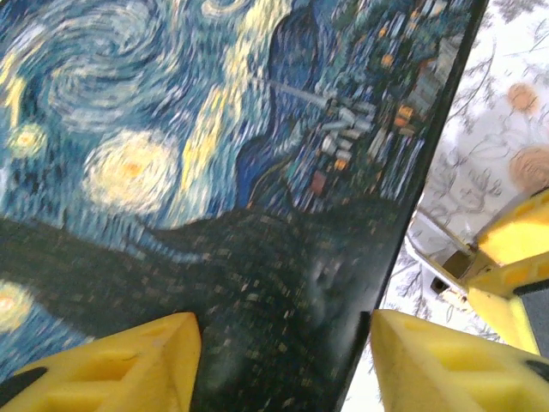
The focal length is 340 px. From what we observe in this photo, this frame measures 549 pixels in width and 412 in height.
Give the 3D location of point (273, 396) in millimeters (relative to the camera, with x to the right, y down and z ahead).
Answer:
(-1, 52, 91)

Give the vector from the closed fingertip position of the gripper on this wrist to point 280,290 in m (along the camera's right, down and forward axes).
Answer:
(-0.001, -0.010, 0.004)

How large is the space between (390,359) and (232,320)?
0.043 metres

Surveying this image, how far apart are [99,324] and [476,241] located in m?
0.191

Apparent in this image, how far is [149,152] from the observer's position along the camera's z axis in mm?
107

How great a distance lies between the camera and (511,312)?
0.123m

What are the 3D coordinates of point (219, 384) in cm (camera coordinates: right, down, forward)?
(-1.6, 4.8, 8.9)

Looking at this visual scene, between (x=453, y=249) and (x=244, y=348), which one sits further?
(x=453, y=249)

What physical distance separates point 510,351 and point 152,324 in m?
0.081

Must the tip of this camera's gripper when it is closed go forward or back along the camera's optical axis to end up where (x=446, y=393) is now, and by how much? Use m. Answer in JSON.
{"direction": "back", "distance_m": 0.039}

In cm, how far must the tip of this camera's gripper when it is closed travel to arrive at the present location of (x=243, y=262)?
2.2

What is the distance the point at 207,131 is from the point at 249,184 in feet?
0.075

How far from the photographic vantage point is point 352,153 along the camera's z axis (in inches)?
4.27

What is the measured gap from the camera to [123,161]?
10.7 centimetres

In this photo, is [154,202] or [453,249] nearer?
[154,202]

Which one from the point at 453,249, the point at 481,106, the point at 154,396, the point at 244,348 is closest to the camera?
the point at 154,396

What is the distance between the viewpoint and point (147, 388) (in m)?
0.063

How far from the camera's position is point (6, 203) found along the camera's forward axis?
102mm

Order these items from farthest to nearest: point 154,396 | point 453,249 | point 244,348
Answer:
1. point 453,249
2. point 244,348
3. point 154,396

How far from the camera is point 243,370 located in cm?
9.1

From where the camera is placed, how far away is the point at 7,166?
10.5 centimetres

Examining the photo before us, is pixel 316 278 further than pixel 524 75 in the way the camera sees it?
No

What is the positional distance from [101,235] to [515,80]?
26.6 centimetres

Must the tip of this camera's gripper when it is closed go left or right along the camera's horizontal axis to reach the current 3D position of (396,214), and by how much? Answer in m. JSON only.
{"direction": "right", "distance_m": 0.035}

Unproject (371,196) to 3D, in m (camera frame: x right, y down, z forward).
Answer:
(0.030, -0.003, 0.105)

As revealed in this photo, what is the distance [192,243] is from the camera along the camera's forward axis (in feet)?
0.331

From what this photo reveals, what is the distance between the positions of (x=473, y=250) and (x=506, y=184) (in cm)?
4.9
